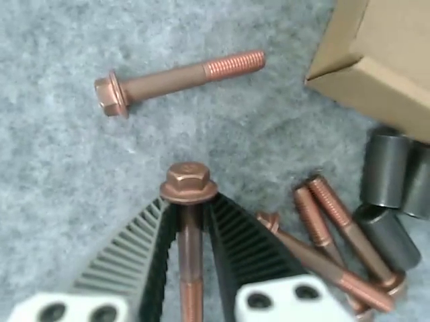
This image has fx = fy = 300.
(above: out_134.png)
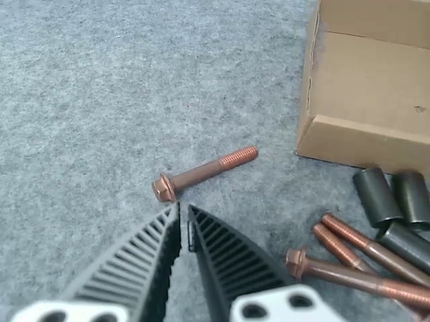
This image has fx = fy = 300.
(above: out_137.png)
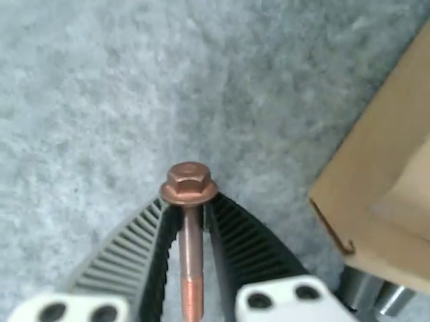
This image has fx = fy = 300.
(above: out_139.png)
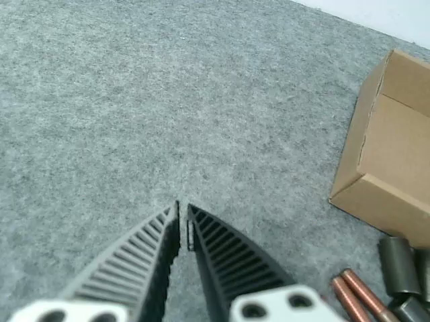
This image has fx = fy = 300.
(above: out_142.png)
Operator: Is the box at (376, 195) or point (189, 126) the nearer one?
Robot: box at (376, 195)
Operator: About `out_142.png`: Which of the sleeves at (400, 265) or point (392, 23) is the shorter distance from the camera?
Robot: sleeves at (400, 265)
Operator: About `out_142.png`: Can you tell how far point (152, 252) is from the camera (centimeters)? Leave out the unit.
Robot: 9.8
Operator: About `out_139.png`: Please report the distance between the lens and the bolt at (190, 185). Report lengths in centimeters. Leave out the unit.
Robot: 10.9
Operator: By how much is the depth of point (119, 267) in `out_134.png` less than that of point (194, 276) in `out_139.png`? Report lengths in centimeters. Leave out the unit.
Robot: 4.1
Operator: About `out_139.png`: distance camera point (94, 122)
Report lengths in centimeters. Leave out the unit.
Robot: 13.3
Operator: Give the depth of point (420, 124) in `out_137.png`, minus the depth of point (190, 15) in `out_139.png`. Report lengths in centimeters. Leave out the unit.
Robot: 10.1
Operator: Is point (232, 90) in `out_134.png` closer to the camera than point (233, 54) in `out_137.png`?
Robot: yes
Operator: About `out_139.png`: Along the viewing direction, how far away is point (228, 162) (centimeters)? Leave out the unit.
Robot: 14.1
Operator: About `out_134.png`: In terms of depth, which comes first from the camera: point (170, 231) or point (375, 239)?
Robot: point (170, 231)
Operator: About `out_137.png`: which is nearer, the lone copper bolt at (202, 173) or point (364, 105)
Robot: lone copper bolt at (202, 173)
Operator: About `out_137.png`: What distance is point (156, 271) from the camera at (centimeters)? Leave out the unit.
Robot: 8.9
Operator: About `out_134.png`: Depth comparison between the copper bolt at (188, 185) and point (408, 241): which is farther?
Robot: point (408, 241)
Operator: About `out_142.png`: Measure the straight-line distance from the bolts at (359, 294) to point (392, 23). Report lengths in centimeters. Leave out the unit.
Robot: 38.1
